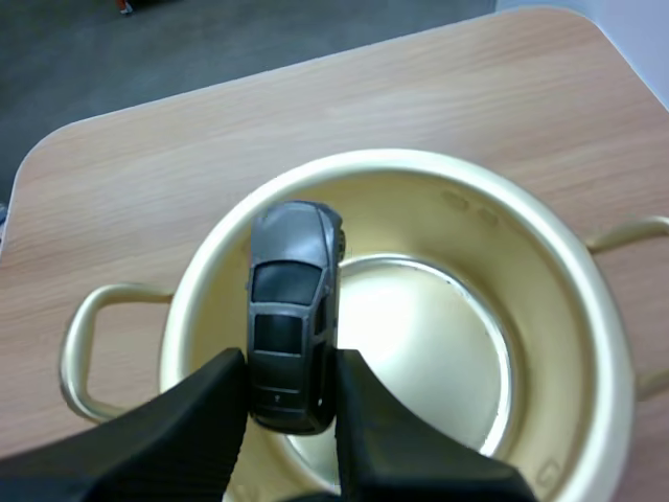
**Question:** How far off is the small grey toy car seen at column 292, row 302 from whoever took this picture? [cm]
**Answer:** 10.6 cm

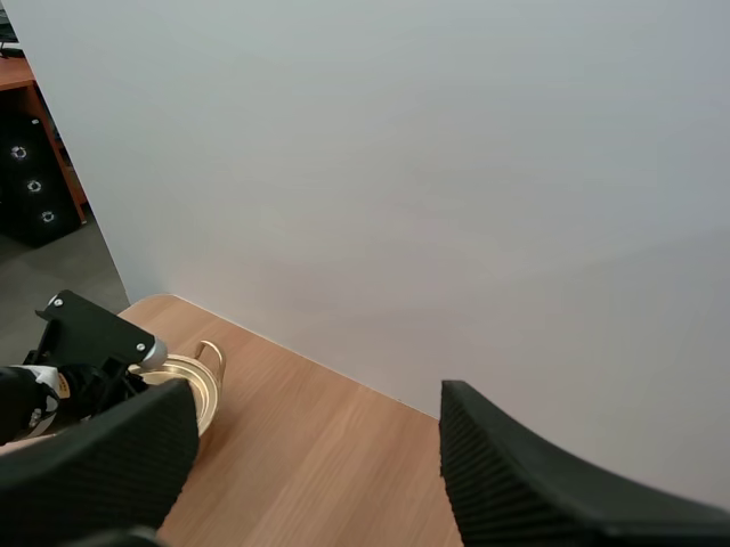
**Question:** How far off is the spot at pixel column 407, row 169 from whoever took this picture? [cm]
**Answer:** 41.9 cm

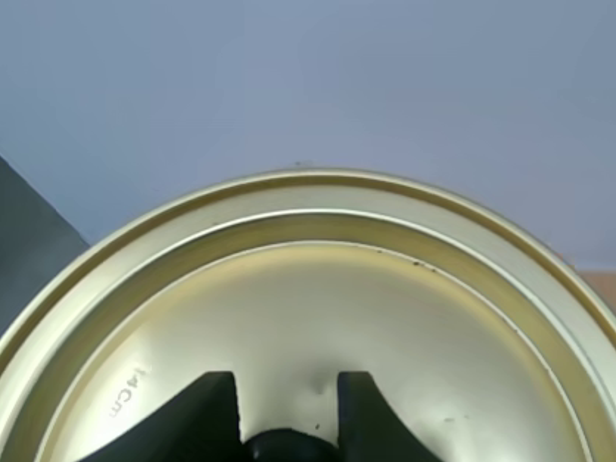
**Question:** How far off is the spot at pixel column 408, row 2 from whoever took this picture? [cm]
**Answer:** 23.9 cm

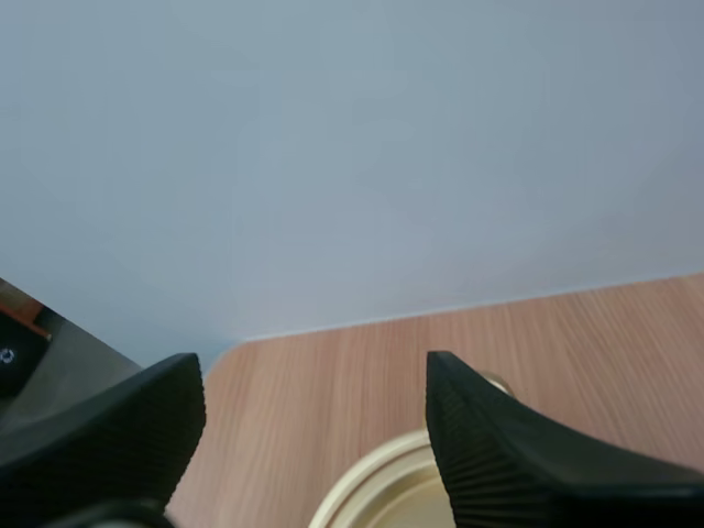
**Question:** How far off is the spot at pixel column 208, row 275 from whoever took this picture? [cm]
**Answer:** 35.5 cm

